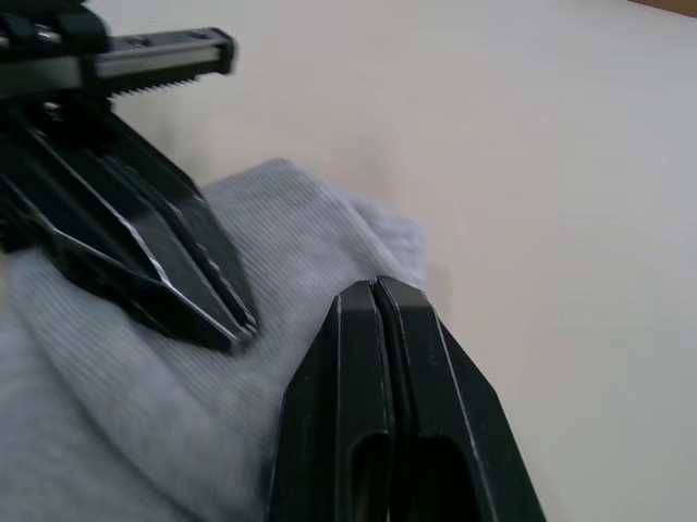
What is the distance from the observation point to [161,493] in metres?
0.07

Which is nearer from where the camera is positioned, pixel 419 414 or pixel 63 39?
pixel 419 414

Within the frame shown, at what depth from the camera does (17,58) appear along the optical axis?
9.5 centimetres

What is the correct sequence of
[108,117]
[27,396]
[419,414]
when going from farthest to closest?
[108,117]
[27,396]
[419,414]

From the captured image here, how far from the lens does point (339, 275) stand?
0.344 feet

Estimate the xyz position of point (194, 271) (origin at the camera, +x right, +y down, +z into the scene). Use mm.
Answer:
(-34, 3, 94)

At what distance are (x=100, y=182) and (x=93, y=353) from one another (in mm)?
40

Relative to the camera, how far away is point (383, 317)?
76 millimetres

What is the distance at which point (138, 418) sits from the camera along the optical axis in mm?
73

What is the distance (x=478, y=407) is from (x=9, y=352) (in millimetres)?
91

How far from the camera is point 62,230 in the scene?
8.8 cm

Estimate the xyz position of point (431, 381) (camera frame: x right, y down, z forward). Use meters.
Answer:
(0.012, 0.018, 0.062)

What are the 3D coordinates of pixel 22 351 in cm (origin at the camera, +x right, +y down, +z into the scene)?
(-6.6, 1.9, 8.5)

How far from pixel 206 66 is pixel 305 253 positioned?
7.5 centimetres

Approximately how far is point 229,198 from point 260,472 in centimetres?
7.3

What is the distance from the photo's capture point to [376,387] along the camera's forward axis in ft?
0.20

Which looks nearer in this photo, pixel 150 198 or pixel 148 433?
pixel 148 433

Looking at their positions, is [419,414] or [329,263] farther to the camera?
[329,263]

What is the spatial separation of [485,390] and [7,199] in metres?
0.11

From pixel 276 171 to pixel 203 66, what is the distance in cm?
4.5

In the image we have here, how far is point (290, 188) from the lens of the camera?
0.12 m

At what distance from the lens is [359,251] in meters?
0.11

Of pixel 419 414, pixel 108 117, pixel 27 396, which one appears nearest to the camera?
pixel 419 414
